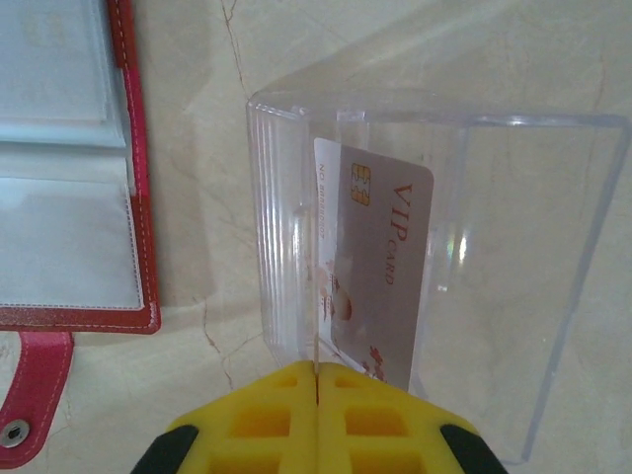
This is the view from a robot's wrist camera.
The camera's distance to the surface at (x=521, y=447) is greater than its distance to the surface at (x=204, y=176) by 0.067m.
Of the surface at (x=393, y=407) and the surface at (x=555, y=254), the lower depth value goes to the surface at (x=393, y=407).
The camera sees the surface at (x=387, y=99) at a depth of 0.132m.
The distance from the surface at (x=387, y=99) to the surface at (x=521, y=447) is 0.198m.
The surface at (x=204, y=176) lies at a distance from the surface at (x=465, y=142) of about 0.095m.
